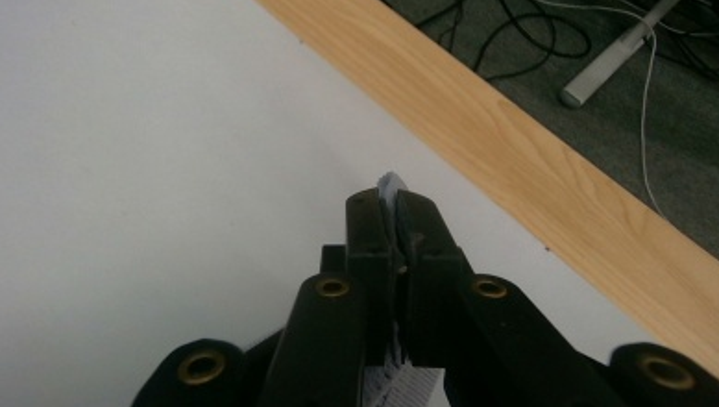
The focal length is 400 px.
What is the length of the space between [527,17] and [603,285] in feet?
4.63

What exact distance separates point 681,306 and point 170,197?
1.004 ft

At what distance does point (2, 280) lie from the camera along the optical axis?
17.2 centimetres

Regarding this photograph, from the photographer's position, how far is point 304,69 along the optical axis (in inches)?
10.11

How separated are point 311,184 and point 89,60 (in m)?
0.15

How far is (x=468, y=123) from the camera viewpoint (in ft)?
0.94

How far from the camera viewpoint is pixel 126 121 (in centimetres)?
21.8

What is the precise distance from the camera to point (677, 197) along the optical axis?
3.809 feet

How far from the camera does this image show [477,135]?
28.3 centimetres

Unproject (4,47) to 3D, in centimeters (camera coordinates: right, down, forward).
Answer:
(-20.6, -9.1, 22.5)

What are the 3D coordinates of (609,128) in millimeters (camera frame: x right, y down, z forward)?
(753, -227, 1232)

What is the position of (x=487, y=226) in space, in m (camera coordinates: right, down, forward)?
(0.072, 0.013, 0.229)

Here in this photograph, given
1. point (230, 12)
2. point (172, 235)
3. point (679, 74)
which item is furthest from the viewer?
point (679, 74)

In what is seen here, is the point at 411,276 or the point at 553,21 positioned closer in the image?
the point at 411,276

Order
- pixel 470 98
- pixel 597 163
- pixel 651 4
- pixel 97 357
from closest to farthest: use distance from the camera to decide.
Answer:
pixel 97 357 → pixel 470 98 → pixel 597 163 → pixel 651 4

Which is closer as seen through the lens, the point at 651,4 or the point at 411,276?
the point at 411,276

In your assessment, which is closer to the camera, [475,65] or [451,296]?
[451,296]

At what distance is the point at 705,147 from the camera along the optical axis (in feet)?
4.18

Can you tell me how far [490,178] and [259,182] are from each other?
0.15m

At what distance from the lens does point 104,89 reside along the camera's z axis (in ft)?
0.74

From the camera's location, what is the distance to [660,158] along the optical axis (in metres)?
1.22

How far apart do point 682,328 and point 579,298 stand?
0.273 ft

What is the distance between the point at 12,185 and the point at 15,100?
54mm
